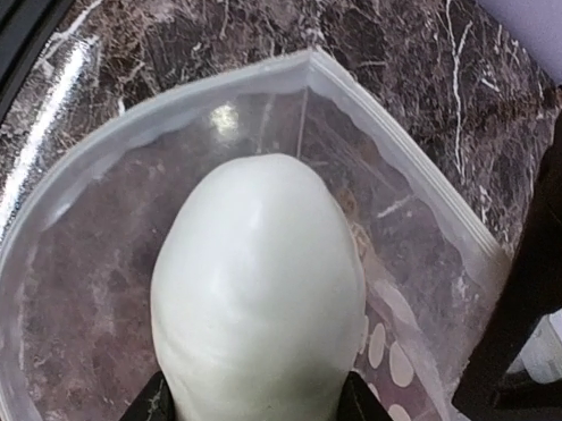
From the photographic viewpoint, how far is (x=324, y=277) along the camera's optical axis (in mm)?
81

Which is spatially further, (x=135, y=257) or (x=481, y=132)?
(x=481, y=132)

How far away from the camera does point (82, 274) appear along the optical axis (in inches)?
9.83

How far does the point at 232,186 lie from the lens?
80 millimetres

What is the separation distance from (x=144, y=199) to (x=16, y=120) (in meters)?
0.116

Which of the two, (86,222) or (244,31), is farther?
(244,31)

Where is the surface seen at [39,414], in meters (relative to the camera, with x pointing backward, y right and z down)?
(-0.226, -0.179, 0.158)

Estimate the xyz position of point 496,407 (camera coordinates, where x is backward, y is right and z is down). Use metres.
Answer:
(-0.089, 0.061, 0.056)

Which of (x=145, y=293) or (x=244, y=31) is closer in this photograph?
(x=145, y=293)

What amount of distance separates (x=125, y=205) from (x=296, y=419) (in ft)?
0.727

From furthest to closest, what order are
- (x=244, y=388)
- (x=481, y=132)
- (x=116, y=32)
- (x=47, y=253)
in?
(x=481, y=132), (x=116, y=32), (x=47, y=253), (x=244, y=388)

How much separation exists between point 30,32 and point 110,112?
0.099 m

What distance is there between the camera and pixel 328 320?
8.1 cm

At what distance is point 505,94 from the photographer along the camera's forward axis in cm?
46.3

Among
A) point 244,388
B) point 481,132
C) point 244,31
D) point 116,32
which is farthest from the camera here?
point 481,132

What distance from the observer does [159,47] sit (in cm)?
28.1

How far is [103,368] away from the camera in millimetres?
251

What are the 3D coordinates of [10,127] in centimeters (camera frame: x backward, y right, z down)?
(-23.2, -19.7, -5.9)

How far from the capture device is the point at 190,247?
0.079m

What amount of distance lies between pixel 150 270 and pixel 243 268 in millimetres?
216

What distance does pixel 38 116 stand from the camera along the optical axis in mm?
241

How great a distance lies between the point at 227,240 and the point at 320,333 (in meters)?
0.028

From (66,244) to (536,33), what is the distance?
2.337ft
